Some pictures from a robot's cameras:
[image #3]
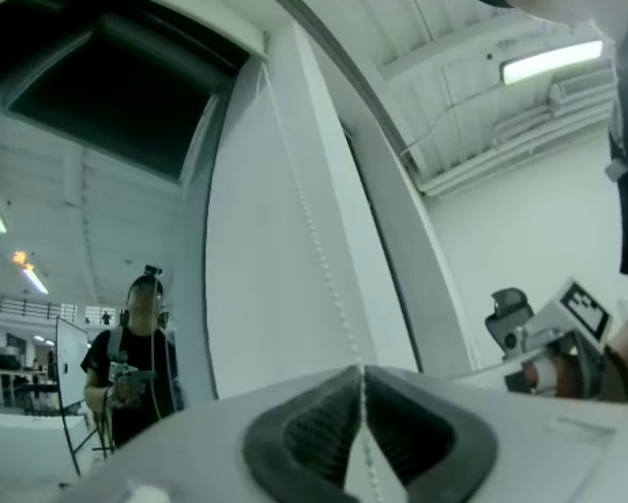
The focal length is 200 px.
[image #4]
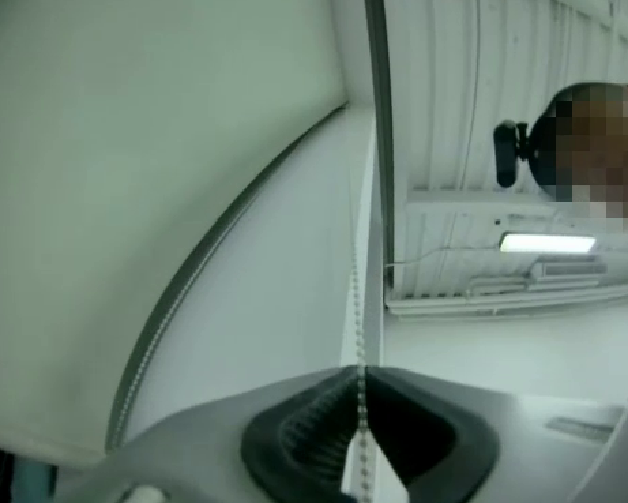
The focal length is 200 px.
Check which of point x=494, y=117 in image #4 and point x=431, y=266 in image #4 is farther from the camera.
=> point x=431, y=266 in image #4
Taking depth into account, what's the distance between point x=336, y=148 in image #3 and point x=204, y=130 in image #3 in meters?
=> approximately 0.819 m
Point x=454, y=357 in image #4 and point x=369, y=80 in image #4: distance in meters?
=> approximately 2.578 m
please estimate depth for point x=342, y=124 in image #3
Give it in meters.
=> approximately 1.273 m
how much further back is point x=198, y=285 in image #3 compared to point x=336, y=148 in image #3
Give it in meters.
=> approximately 0.145 m
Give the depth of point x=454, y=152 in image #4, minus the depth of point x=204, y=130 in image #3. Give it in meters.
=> 0.377 m
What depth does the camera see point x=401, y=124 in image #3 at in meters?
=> approximately 1.431 m
